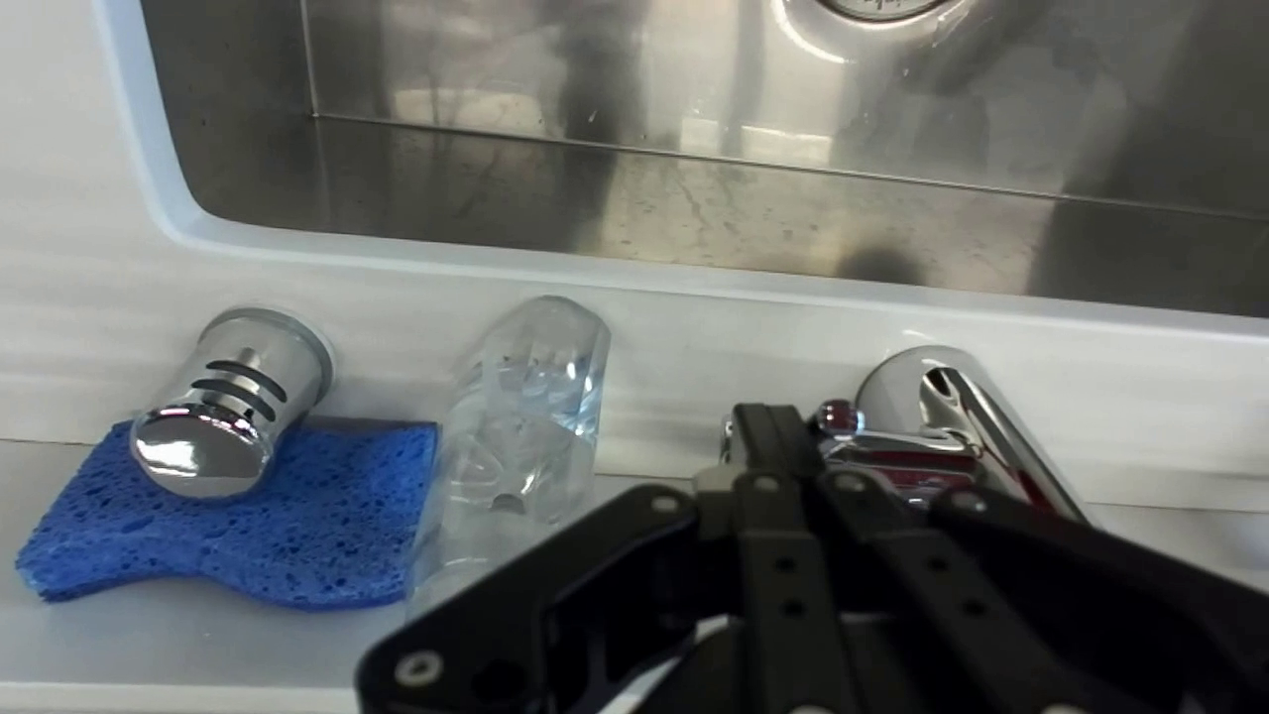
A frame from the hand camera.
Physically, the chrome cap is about three inches in length.
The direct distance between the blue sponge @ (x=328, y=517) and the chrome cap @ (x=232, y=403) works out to two inches.
